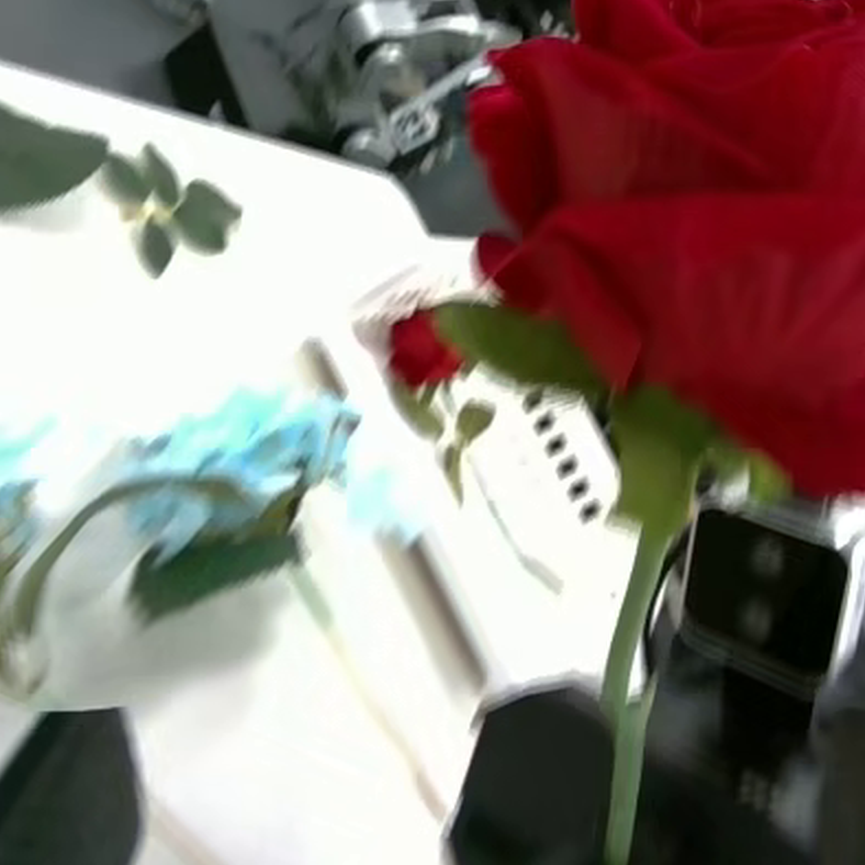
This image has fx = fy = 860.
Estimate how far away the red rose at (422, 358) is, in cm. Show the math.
Physical size ≈ 6.2 cm
Endpoints: (404, 321), (435, 384)
Size in pixels = √((435 - 404)² + (384 - 321)²) = 70 px
Distance = focal length × physical size / size in pixels = 860 × 6.2 / 70 = 76.2 cm
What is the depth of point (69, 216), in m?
0.518
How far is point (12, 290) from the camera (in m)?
0.449
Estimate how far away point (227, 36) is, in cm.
231.0
